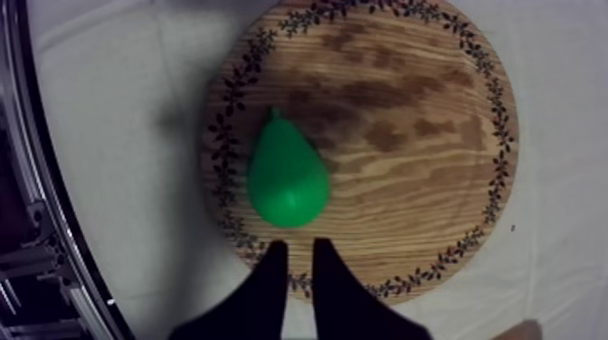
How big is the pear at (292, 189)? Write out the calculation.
True size ~ 6.7 cm
Edge pixels: (256, 145), (315, 216)
Apparent size = sqrt((315 - 256)**2 + (216 - 145)**2) = 92 px
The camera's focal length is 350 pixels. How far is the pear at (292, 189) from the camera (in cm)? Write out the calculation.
Depth = focal length * true size / apparent size = 350 * 6.7 / 92 = 25.5 cm
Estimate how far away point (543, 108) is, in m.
0.322
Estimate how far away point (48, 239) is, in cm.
25.5
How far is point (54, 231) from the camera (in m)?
0.265
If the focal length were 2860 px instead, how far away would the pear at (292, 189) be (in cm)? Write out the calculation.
Depth = focal length * true size / apparent size = 2860 * 6.7 / 92 = 208.3 cm
